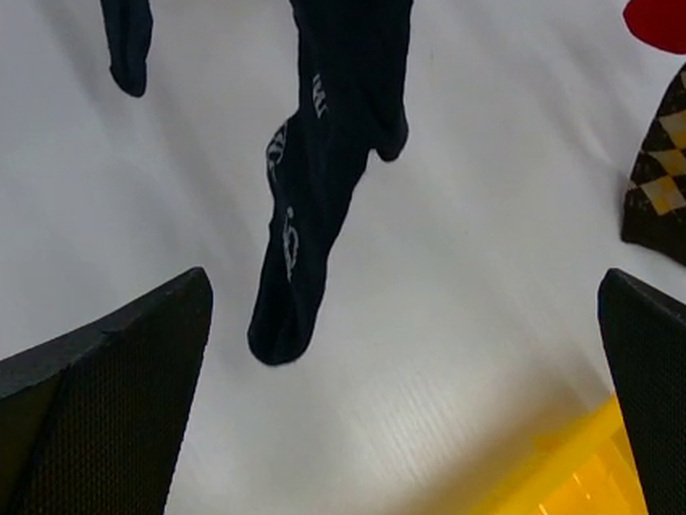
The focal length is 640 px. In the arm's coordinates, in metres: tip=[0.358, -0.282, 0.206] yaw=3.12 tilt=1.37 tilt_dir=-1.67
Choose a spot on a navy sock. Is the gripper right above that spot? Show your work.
Navy sock: pixel (328, 97)
Where the gripper would land: (274, 417)
Error right in the image ≈ -0.022 m, after correcting for the viewing angle (in raw pixels, the point is right of the landing spot)
Error up in the image ≈ 0.050 m
Image right, in the arm's axes = (cos(yaw), sin(yaw)) = (cos(3.12), sin(3.12)) = (-1.000, 0.022)
Image up, in the arm's axes = (-sin(yaw), cos(yaw)) = (-0.022, -1.000)
Move = error right * image right + error up * image up = -0.022 * (-1.000, 0.022) + 0.050 * (-0.022, -1.000) = (0.021, -0.050) m
New position = tip + move = (0.358, -0.282) + (0.021, -0.050) = (0.379, -0.332) m
Distance to move = sqrt(0.021^2 + (-0.050)^2) = 0.054 m
Lined up (within 0.02 m)? 0.054 >= 0.02, so no
